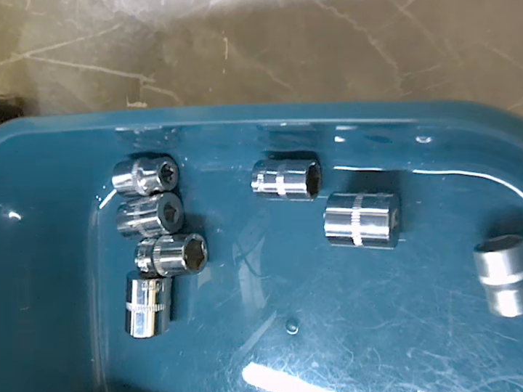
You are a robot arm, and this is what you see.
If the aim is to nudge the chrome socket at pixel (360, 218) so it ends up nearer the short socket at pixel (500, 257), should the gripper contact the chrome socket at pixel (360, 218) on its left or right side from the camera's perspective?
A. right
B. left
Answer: B
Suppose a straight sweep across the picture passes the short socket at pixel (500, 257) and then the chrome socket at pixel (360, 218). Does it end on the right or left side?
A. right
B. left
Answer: B
